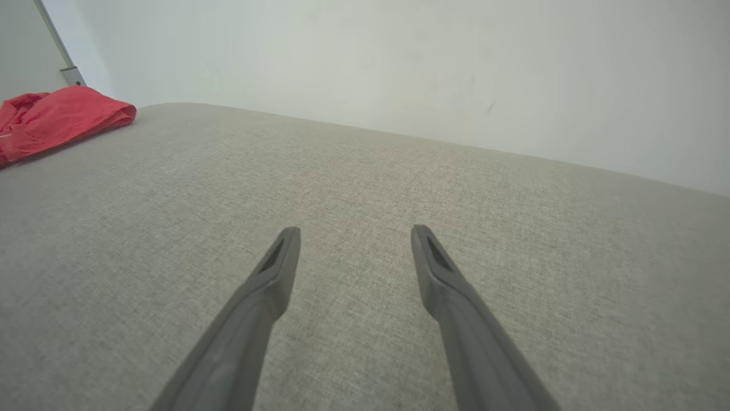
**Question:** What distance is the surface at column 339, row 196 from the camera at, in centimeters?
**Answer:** 20.1 cm

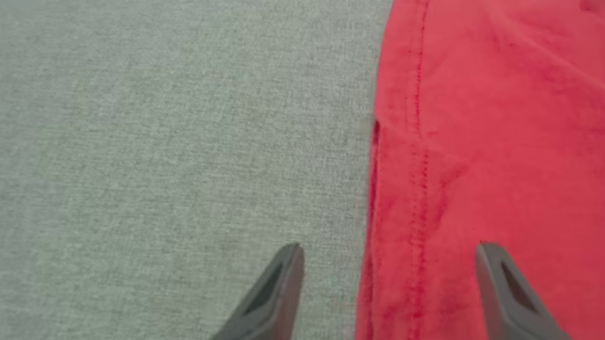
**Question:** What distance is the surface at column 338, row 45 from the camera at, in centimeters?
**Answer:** 21.1 cm

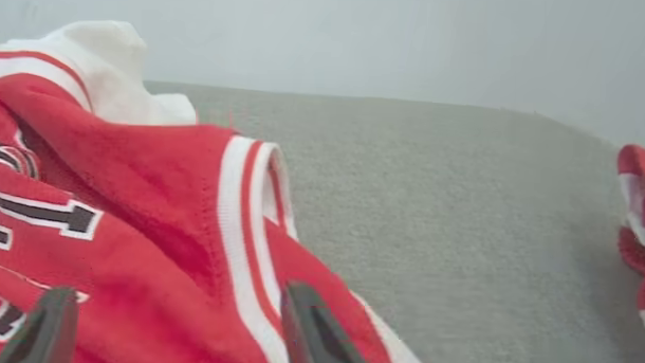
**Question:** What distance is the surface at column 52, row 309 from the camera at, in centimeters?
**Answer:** 9.0 cm

